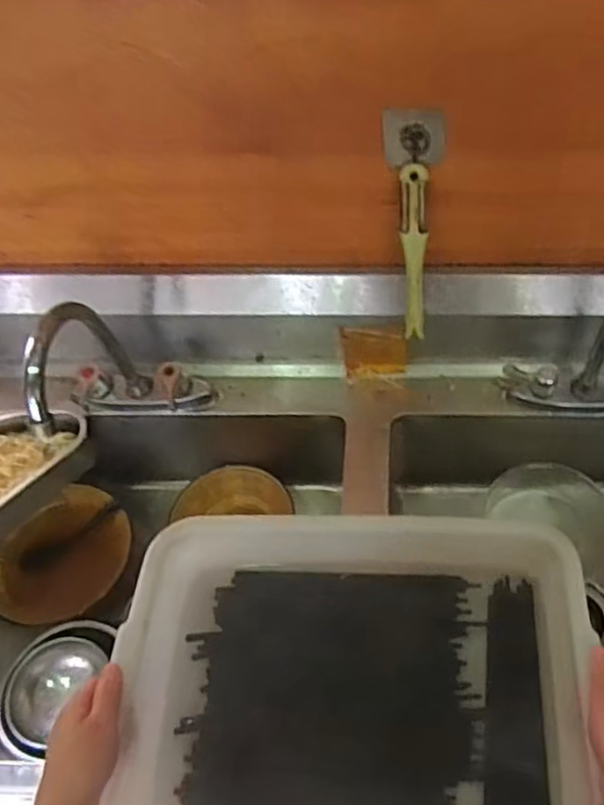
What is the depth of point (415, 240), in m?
0.688
